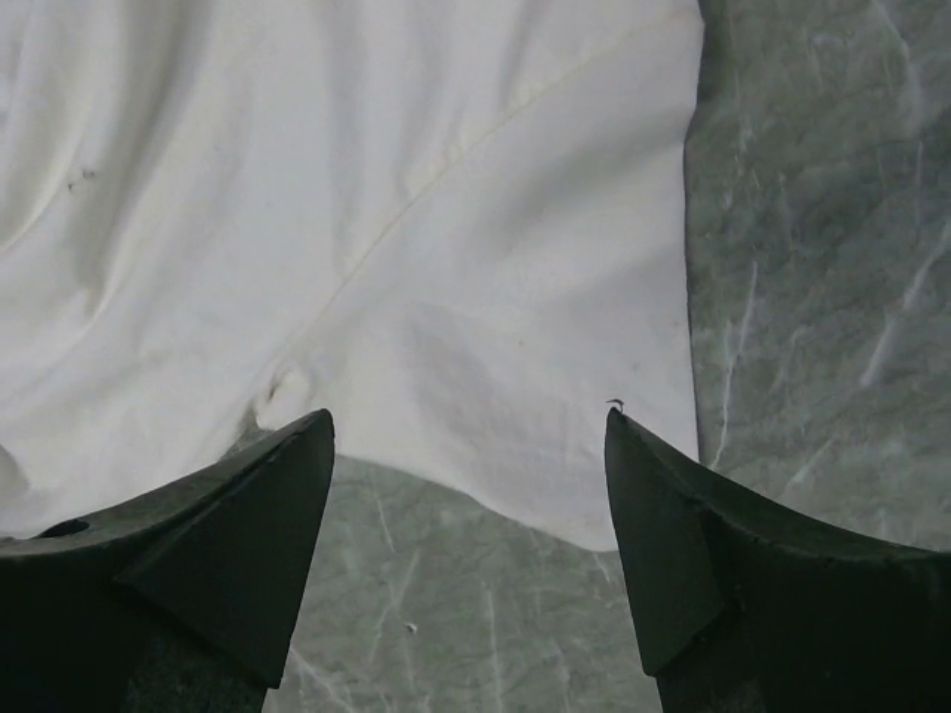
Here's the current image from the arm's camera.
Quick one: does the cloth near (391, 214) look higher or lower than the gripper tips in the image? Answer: Higher.
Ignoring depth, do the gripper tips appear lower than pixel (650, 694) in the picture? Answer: No.
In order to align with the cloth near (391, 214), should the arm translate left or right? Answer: Left.
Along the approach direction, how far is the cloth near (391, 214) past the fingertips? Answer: 10.6 cm.
